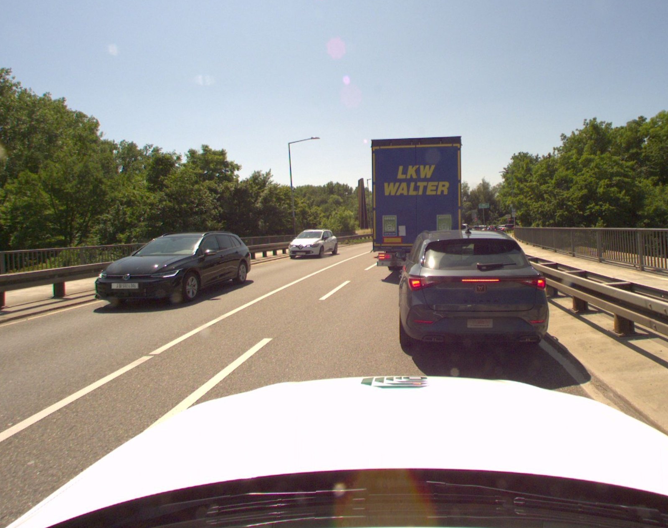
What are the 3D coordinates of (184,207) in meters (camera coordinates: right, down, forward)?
(-9.77, -3.83, 28.62)

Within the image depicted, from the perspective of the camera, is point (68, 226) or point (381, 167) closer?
point (381, 167)

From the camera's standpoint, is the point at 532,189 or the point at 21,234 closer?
the point at 21,234

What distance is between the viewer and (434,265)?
4.27 meters

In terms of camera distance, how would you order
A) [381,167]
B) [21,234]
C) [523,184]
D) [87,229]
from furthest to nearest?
[523,184] → [87,229] → [21,234] → [381,167]

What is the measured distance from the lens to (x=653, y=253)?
8.08 meters

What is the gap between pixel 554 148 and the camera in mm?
60798

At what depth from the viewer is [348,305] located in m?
7.94

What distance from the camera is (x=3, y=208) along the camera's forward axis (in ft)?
133

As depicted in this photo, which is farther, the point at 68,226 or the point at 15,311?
the point at 68,226

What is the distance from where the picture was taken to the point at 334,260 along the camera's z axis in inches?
753

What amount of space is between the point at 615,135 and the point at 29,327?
67215 mm

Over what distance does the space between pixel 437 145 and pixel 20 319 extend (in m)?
9.81

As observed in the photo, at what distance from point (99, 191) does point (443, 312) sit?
44512 mm

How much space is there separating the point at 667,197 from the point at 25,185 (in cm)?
6235

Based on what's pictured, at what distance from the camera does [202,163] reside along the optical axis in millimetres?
35882

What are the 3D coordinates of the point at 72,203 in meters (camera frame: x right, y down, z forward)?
(-23.19, -5.57, 39.83)

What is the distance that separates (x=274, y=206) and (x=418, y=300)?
30.0 metres

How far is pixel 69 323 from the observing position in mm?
7669

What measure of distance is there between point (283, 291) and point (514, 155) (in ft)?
219

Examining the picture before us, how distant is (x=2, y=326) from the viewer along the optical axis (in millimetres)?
7427

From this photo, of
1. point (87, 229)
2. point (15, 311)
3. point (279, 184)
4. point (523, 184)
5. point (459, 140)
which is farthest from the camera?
point (523, 184)

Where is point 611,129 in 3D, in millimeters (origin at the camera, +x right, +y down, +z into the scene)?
(44479, -20954, 57635)
